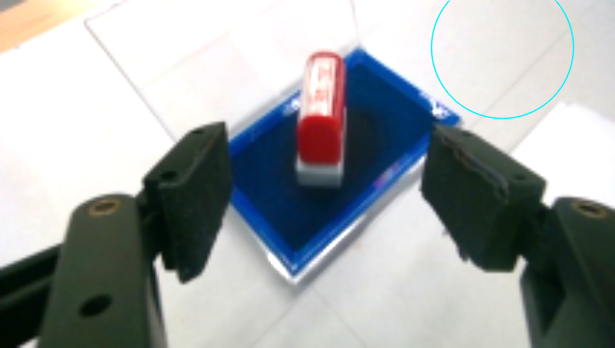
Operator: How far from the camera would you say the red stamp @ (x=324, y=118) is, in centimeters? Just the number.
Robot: 13.1
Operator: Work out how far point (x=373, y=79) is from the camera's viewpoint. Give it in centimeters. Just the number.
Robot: 20.5
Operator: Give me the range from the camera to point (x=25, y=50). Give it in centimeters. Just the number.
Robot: 25.2
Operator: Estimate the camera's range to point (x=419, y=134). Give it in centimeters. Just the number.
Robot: 18.4
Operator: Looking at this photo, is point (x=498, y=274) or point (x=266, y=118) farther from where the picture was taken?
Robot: point (x=266, y=118)
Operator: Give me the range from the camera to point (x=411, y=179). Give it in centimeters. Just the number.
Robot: 18.6
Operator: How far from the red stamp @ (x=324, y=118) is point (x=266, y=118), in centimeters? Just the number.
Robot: 6.8
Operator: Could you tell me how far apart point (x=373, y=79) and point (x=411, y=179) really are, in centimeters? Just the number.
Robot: 7.0
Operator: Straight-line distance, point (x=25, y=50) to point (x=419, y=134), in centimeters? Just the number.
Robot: 31.0
